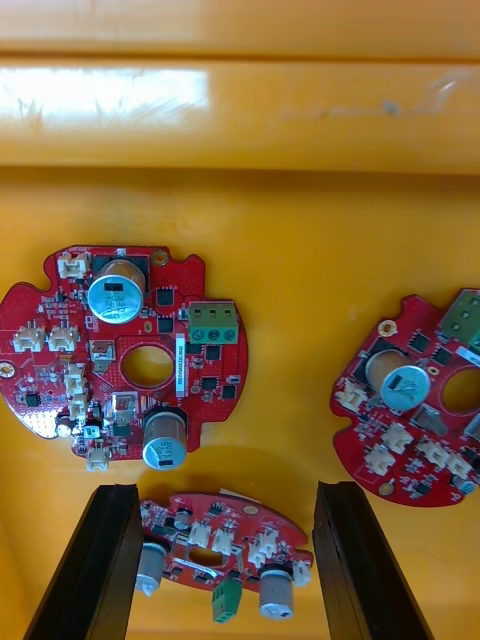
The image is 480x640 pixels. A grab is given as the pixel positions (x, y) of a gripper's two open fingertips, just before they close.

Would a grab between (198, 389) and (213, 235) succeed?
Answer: Yes

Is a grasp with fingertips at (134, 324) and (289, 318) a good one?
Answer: No

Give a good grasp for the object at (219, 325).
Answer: [[136, 355], [297, 288]]

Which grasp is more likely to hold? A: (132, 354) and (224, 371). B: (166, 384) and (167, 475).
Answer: B

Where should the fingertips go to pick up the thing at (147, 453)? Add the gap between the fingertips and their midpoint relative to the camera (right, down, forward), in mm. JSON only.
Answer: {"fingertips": [[114, 431], [213, 433]], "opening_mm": 38, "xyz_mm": [-26, 48, 153]}

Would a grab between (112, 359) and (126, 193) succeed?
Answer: Yes

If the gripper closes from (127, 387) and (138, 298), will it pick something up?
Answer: No

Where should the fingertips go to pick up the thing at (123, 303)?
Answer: [[104, 334], [105, 223]]

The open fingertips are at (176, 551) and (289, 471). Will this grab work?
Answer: Yes

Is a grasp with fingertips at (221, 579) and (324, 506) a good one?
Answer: Yes

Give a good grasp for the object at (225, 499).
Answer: [[200, 559], [305, 490]]

